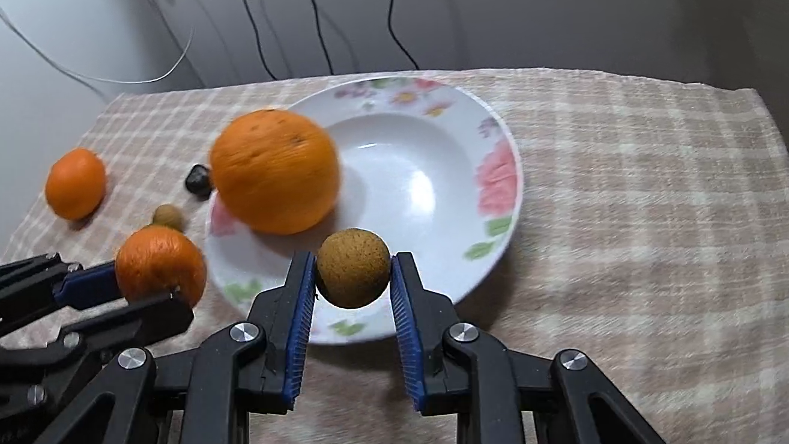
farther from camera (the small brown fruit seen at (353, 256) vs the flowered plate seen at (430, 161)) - The flowered plate.
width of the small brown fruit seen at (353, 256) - 23 mm.
